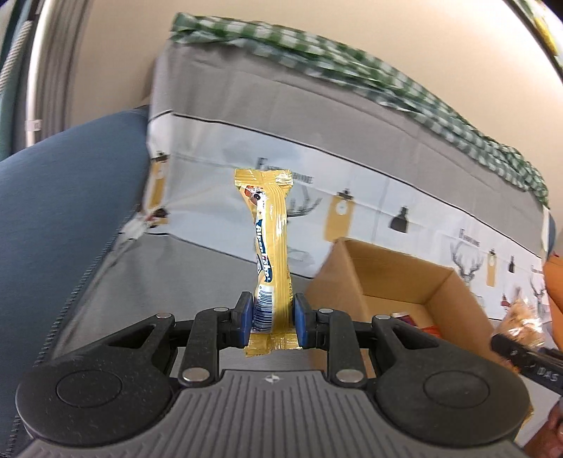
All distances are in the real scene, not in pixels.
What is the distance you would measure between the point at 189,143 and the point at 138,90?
34.7cm

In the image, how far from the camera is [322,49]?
47.1cm

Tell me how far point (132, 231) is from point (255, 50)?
44.2 centimetres

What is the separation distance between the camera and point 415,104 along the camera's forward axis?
0.543 metres

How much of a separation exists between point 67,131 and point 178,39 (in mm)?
302

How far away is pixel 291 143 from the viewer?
55.7cm

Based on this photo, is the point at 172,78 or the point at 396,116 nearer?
the point at 172,78

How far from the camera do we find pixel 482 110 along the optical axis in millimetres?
667

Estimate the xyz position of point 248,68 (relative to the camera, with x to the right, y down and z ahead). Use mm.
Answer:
(-57, -364, 486)

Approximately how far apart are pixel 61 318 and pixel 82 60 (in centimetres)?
82.9

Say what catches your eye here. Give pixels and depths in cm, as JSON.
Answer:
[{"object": "yellow snack bar", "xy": [271, 246], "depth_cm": 14.3}]

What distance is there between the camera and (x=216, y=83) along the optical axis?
487 mm

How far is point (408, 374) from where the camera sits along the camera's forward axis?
5.7cm

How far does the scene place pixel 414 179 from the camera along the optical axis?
1.975 ft

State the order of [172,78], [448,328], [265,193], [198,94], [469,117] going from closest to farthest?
[265,193], [448,328], [172,78], [198,94], [469,117]

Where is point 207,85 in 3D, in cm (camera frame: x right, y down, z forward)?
(-14.5, -32.3, 48.6)

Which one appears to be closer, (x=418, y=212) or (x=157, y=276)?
(x=157, y=276)

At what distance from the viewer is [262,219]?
0.146 metres
